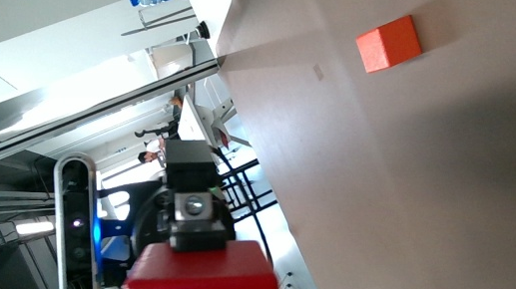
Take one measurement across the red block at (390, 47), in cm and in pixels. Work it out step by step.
Actual span: about 4.8 cm
Edge pixels: (381, 26), (397, 64)
Span in the image = sqrt((397 - 381)^2 + (64 - 26)^2) = 41 px
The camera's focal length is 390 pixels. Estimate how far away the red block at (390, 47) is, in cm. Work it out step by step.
Distance = focal length * actual span / span in the image = 390 * 4.8 / 41 = 45.7 cm
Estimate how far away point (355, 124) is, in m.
0.675
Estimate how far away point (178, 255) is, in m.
0.156
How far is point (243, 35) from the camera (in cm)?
101.6
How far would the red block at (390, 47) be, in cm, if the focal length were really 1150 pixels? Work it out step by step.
Distance = focal length * actual span / span in the image = 1150 * 4.8 / 41 = 134.6 cm
